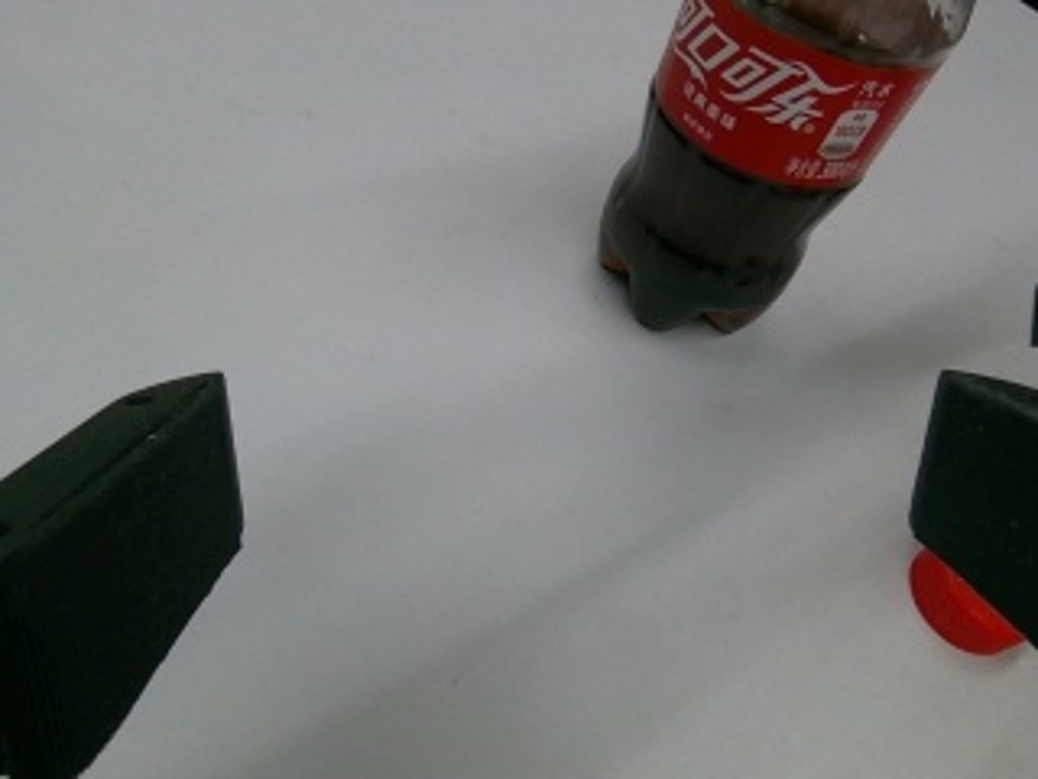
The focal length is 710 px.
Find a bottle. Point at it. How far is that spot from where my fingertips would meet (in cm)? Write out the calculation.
Where the fingertips would meet: pixel (589, 436), depth ≈ 11.4 cm
Bottle: pixel (793, 76), depth ≈ 15.4 cm
Ahead = object depth − fingertip depth = 15.4 − 11.4 = 4.0 cm
Right of the fingertips ≈ 4.8 cm
Down from the fingertips ≈ -7.6 cm
Straight-line distance = √(ahead² + right² + down²) = √(4.0² + 4.8² + (-7.6)²) = 9.8 cm
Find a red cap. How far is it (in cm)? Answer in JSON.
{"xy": [961, 615], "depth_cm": 18.1}
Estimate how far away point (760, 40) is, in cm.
15.2
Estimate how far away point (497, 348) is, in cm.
21.1
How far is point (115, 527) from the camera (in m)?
0.069
